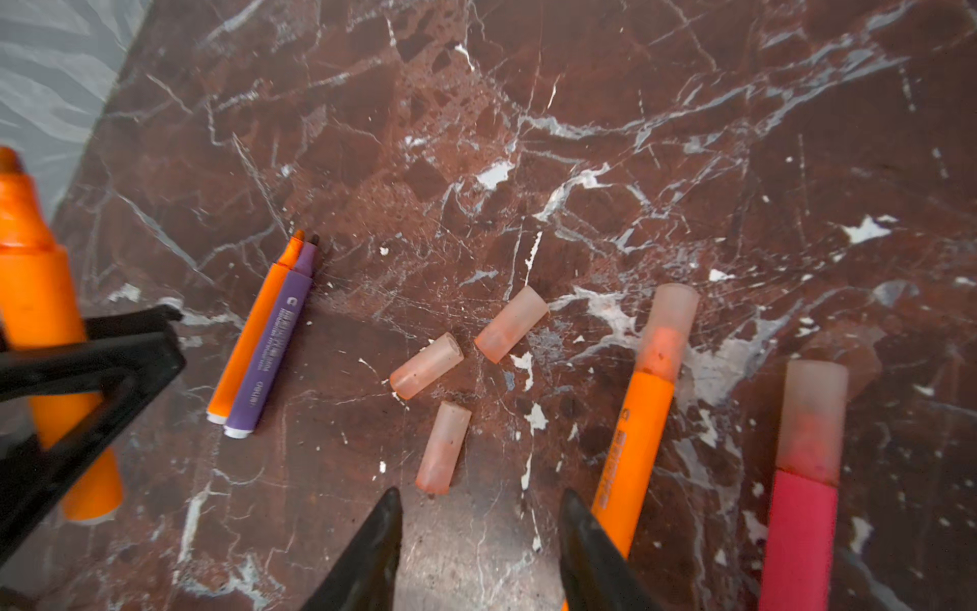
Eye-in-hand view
(1) Is the outer pink pen @ 812,421 farther from the gripper's fingertips than 28cm, taking the shortest straight path?
1: No 2: Yes
Solution: 1
(2) Which sideways move, left or right, gets the gripper away from the orange pen @ 222,401?
1: right 2: left
Solution: 1
(3) Looking at this image, is the outer pink pen @ 812,421 placed to the right or the left of the purple pen @ 252,395?
1: left 2: right
Solution: 2
(4) Against the outer pink pen @ 812,421 as a reference, what is the depth of the purple pen @ 252,395 relative to the camera? Choose farther or closer.
1: closer 2: farther
Solution: 2
(5) To reach the outer pink pen @ 812,421, which is stationary, would the orange pen @ 222,401 move closer to the camera or farther from the camera?
1: farther 2: closer
Solution: 2
